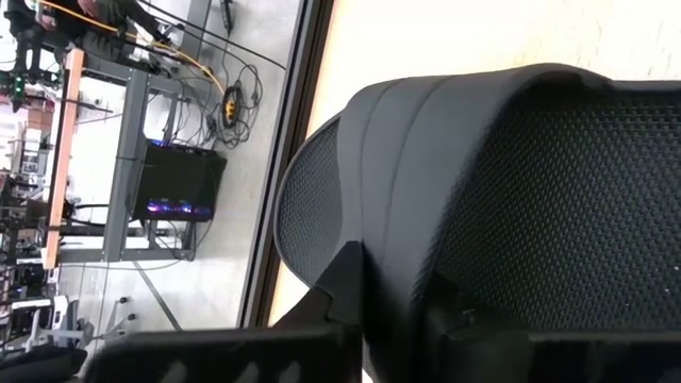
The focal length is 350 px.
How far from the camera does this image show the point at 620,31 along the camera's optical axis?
11.0 centimetres

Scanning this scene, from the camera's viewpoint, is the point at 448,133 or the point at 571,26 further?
the point at 571,26

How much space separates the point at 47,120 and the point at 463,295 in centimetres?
265.9

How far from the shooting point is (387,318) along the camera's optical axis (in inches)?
3.27

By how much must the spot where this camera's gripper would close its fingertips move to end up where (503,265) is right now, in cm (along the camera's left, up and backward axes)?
(-4.4, -0.5, -0.7)

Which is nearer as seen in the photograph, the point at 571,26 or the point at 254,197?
the point at 571,26

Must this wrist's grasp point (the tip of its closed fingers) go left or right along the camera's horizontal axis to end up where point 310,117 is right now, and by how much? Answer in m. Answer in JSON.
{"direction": "left", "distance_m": 0.037}

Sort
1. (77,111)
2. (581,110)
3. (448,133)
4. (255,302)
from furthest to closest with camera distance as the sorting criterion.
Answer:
1. (77,111)
2. (255,302)
3. (581,110)
4. (448,133)

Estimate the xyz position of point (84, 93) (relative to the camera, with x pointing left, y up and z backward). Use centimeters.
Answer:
(153.9, 60.8, -202.8)

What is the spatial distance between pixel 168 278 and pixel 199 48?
1.86 m

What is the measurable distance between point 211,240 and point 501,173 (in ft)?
7.97

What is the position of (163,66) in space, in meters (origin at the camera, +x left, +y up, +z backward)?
(1.273, 0.912, -2.420)

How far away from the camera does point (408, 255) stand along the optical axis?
80mm

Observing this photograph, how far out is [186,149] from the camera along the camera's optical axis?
2.13m

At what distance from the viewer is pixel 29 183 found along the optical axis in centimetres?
201.3

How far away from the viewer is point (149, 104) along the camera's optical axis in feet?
7.55

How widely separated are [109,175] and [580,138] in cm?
267.1

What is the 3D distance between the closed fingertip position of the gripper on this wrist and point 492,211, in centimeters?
4.3

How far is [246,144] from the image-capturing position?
209.4 cm

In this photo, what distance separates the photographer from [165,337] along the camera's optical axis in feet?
0.12

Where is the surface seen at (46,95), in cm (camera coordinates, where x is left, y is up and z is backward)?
(177.1, 59.7, -203.3)

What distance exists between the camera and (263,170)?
1927 mm

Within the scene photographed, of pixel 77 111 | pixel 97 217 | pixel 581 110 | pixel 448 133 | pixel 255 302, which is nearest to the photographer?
pixel 448 133

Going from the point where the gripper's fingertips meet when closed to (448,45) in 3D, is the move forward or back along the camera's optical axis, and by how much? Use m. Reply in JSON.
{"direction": "forward", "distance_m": 0.073}

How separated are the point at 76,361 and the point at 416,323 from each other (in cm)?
399.7

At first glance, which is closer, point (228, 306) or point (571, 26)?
point (571, 26)

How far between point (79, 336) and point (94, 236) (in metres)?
1.45
